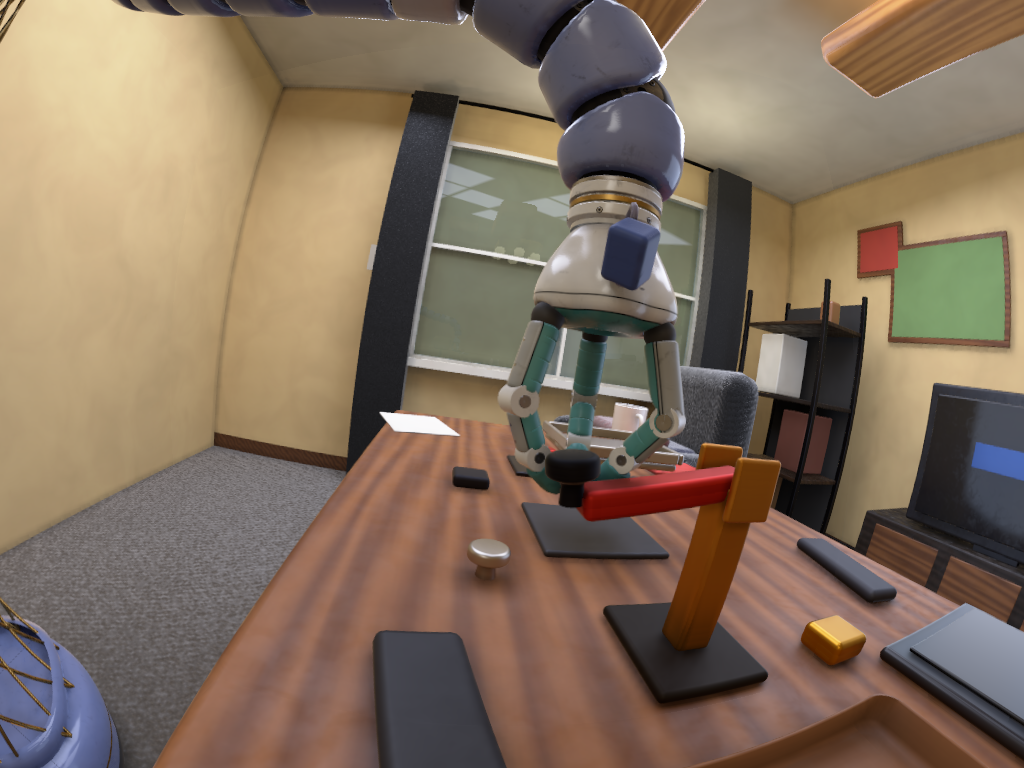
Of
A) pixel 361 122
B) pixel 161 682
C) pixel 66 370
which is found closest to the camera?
pixel 161 682

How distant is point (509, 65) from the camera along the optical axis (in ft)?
7.065

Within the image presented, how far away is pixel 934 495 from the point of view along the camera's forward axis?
3.871 feet

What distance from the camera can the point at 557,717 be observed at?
186 mm

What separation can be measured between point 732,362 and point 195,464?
12.078ft

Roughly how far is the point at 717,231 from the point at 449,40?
220.0 cm

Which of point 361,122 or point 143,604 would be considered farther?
point 361,122

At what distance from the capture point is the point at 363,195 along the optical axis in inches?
102.67

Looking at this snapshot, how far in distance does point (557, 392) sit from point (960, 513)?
96.90 inches

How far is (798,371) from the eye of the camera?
2369mm

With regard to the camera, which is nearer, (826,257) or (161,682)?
(161,682)

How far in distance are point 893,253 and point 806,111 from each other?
1.098 meters

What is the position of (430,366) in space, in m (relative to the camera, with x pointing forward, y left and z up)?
(2.634, 0.499, 0.107)

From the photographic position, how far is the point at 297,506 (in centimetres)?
202.9

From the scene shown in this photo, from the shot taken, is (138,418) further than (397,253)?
No

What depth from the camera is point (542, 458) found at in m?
0.242

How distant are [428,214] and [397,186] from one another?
10.89 inches

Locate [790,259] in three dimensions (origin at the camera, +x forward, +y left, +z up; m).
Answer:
(3.122, -2.403, 1.074)

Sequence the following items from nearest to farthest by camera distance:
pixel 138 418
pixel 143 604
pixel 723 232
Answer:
pixel 143 604, pixel 138 418, pixel 723 232

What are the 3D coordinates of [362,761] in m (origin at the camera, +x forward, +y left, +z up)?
(0.135, 0.067, -0.169)

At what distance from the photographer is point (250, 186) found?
246.6 centimetres

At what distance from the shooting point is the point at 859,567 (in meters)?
0.358

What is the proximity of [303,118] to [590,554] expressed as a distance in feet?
10.916
